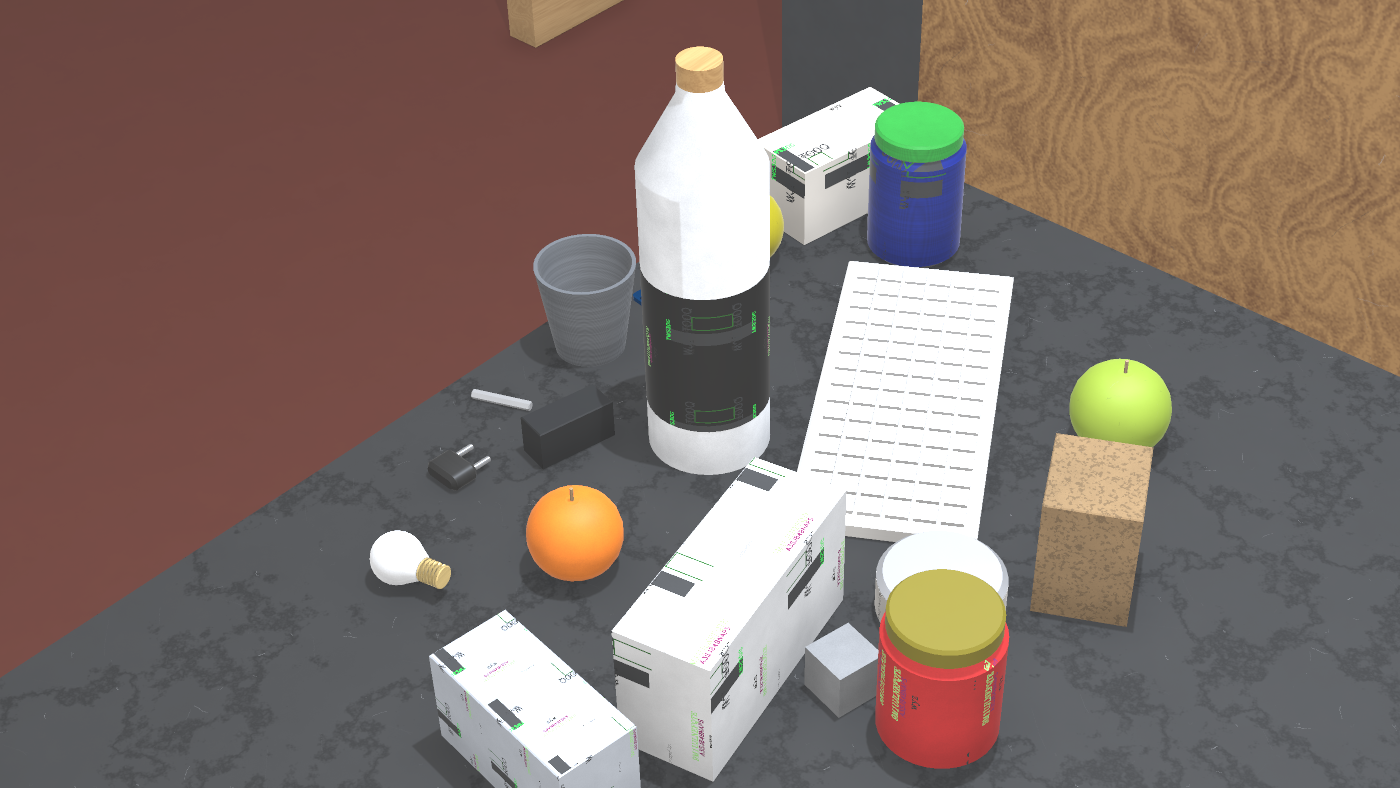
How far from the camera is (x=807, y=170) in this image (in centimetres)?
159.5

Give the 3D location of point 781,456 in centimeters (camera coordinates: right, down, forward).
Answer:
(5.8, 4.5, 144.0)

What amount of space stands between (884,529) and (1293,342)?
387mm

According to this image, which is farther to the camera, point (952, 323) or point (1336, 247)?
point (1336, 247)

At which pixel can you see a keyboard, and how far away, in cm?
(909, 398), 145.9 cm

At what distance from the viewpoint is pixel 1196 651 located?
4.220 feet

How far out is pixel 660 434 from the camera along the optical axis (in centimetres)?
142.4

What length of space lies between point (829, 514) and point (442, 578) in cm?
26.5

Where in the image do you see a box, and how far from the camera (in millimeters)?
(1091, 529), 1258 millimeters

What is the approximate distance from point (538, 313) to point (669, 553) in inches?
57.42

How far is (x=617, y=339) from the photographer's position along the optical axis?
4.971 ft

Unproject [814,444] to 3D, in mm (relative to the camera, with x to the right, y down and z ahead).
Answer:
(81, 36, 1428)

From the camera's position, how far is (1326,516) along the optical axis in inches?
54.29

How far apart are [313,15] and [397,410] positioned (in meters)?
1.090

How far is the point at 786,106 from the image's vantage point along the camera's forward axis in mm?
3078

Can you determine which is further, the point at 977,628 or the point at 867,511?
the point at 867,511

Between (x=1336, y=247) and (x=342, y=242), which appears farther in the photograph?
(x=342, y=242)

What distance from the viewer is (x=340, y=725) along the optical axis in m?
1.256

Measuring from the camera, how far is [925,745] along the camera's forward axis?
3.935 ft
